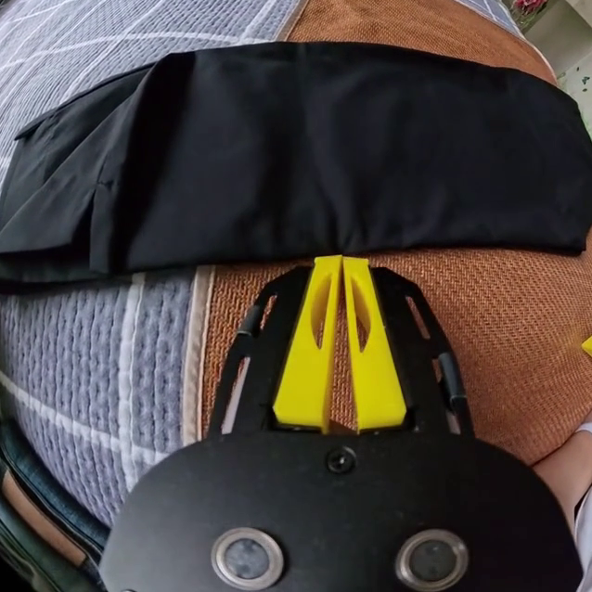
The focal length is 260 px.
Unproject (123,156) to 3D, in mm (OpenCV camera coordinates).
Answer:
(-152, -109, 177)

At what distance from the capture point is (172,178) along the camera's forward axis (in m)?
0.202

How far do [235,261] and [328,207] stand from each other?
92 mm

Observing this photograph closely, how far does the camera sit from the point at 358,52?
235 mm

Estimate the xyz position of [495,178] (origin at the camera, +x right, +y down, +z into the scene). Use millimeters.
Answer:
(252, -146, 247)

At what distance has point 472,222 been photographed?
235 millimetres

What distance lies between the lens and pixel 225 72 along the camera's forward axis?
0.690 ft

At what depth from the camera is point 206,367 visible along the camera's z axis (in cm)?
19.9

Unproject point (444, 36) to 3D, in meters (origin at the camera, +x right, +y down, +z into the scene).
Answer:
(0.270, -0.504, 0.286)

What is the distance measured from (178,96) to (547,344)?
0.530 metres

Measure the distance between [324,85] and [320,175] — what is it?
123mm

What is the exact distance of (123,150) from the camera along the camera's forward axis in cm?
17.7

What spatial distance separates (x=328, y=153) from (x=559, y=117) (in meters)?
0.555

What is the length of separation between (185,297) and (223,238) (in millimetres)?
57

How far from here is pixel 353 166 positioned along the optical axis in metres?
0.226

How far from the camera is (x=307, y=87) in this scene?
227 millimetres

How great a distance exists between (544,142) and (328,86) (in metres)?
0.401

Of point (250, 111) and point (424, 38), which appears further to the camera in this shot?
point (424, 38)

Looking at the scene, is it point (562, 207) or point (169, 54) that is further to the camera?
point (562, 207)

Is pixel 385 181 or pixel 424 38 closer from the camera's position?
pixel 385 181

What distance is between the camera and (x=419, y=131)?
23.9 centimetres
